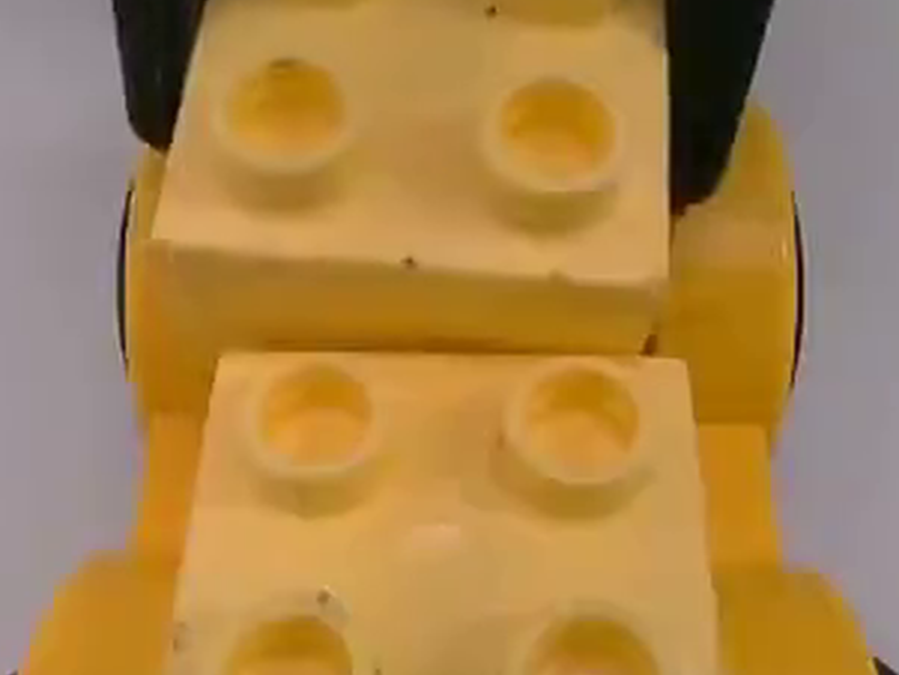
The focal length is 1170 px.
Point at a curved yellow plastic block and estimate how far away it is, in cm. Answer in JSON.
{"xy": [727, 324], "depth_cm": 9.3}
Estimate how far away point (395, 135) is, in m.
0.076
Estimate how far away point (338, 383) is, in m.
0.074
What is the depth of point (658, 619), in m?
0.066
